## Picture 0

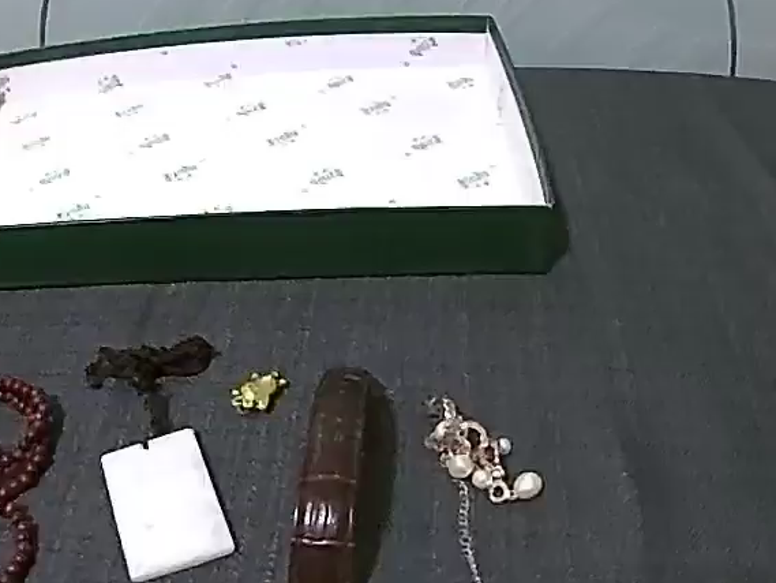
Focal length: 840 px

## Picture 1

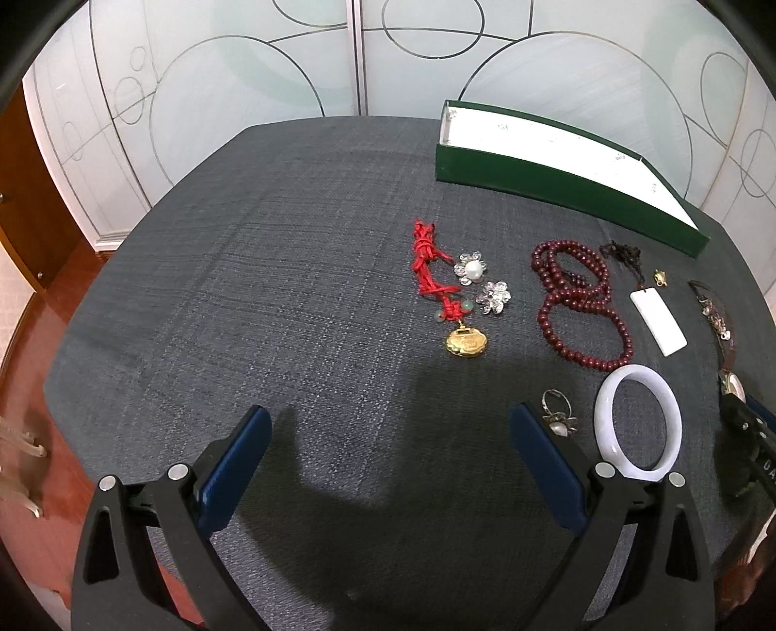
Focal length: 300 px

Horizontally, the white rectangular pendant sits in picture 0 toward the left.
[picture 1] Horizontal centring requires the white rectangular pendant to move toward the left.
